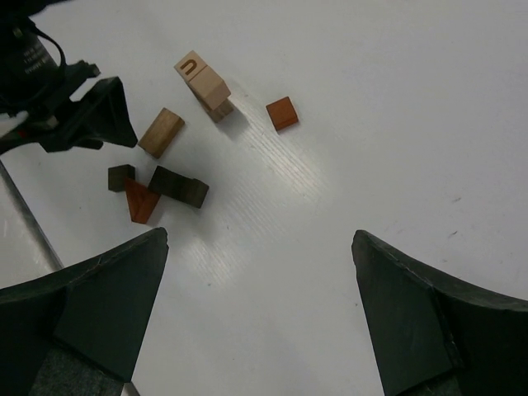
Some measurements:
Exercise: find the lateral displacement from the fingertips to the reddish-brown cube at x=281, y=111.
right 0.016 meters
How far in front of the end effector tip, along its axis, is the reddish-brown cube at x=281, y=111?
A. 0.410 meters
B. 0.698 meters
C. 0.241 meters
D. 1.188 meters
C.
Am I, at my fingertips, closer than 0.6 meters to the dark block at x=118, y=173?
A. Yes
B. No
A.
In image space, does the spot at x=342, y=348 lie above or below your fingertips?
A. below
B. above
A.
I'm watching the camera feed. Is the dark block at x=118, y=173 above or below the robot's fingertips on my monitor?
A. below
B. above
B.
